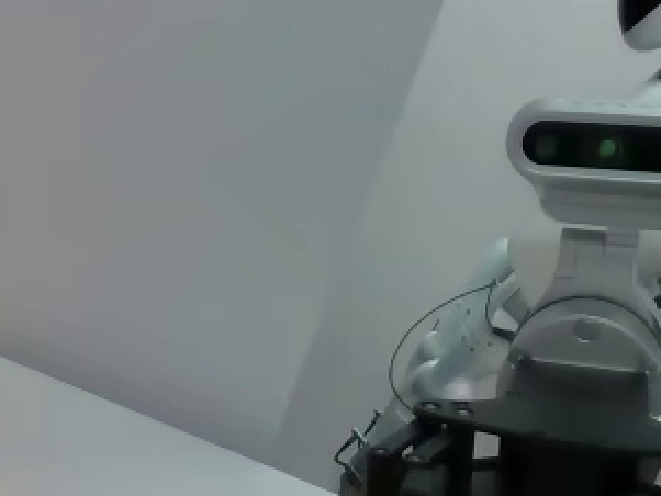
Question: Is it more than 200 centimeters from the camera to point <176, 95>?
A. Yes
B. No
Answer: B

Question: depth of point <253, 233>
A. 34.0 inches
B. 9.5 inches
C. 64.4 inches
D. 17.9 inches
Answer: A

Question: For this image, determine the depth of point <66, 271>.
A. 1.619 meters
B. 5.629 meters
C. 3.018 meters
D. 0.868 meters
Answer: D

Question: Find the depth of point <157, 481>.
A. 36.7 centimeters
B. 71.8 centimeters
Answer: B

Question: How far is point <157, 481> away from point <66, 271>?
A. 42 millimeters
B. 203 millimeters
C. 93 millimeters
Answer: B

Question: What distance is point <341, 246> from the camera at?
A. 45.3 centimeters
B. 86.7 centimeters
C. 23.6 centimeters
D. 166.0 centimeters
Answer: B

